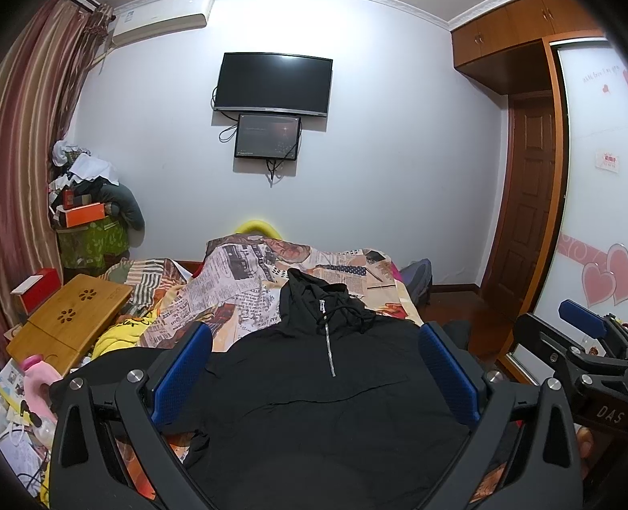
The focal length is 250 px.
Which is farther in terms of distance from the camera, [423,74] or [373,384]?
[423,74]

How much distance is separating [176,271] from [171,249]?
28.05 inches

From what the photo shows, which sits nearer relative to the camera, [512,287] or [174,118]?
[174,118]

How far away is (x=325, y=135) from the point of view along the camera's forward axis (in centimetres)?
148.5

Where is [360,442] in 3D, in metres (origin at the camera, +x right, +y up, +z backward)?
(0.061, -0.245, -0.249)

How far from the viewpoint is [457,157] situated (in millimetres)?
1664

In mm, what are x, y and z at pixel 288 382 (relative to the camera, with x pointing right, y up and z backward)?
(-44, -222, -387)

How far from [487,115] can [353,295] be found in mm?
2150

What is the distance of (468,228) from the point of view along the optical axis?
191.3 cm

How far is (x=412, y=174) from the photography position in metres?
1.666

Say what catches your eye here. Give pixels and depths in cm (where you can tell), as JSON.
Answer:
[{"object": "wooden lap table", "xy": [70, 316]}, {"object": "large black hoodie", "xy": [323, 405], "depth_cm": 33.0}, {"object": "newspaper-print cover", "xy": [242, 276], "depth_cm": 75.4}, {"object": "wardrobe door", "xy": [596, 236]}, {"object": "TV", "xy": [274, 84], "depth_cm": 124.9}]

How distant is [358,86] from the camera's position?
1384 millimetres

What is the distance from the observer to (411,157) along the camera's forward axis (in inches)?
63.79

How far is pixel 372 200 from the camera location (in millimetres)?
1693

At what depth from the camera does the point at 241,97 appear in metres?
1.247

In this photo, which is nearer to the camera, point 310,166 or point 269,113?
point 269,113

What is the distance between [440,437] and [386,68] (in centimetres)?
197.8

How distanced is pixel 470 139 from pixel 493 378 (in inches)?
89.16
